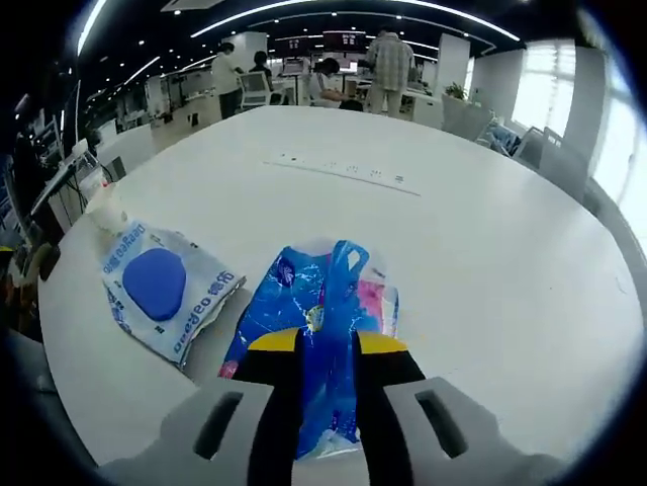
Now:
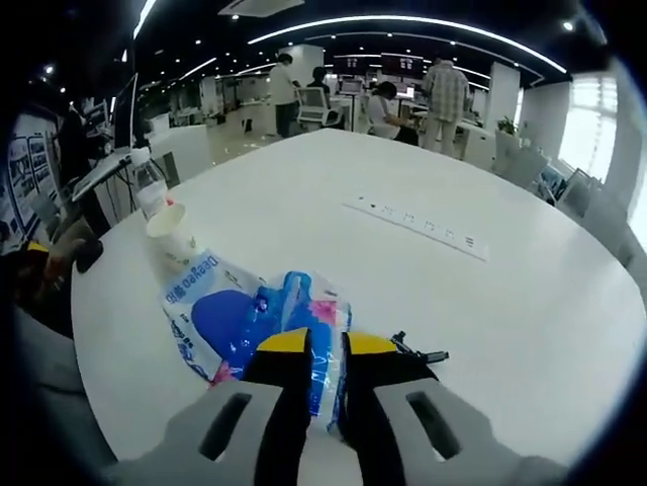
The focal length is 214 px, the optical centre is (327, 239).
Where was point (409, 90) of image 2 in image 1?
[353, 65]
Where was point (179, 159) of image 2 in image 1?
[127, 161]
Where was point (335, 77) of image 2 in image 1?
[279, 61]
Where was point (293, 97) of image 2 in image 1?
[236, 85]
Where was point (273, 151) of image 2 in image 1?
[208, 132]
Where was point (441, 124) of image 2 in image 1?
[386, 93]
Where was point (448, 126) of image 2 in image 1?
[393, 95]
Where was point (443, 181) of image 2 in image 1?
[375, 134]
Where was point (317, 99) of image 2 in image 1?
[259, 83]
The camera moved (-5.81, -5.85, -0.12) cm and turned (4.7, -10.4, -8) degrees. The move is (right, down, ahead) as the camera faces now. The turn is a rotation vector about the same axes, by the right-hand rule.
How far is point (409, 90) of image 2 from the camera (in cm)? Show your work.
In image 1: (353, 65)
Lens distortion: too large to triangulate
Estimated depth ≈ 230.5 cm
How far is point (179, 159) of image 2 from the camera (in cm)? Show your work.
In image 1: (127, 161)
Lens distortion: too large to triangulate
Estimated depth ≈ 143.8 cm
